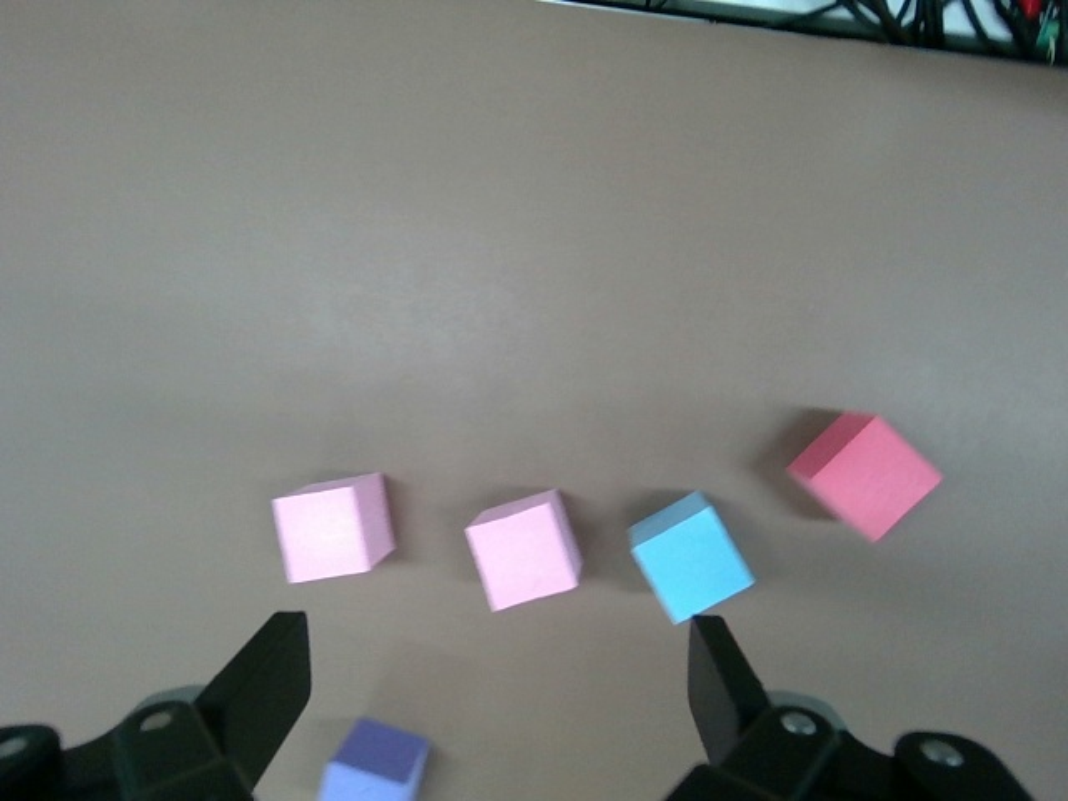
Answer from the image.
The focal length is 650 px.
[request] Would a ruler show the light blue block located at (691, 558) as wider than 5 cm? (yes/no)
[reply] yes
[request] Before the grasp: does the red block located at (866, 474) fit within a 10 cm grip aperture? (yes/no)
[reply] yes
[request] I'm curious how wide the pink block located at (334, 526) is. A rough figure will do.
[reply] 8 cm
